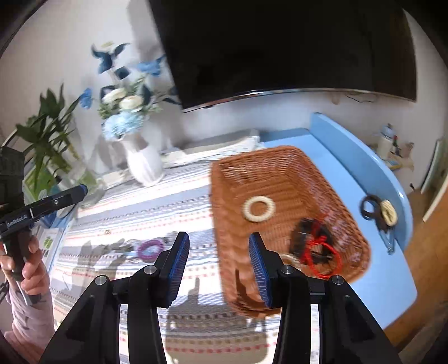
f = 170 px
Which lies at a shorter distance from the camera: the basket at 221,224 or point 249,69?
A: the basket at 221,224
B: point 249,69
A: the basket at 221,224
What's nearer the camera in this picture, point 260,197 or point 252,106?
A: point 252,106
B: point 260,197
B: point 260,197
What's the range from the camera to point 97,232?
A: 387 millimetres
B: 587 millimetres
A: 387 millimetres
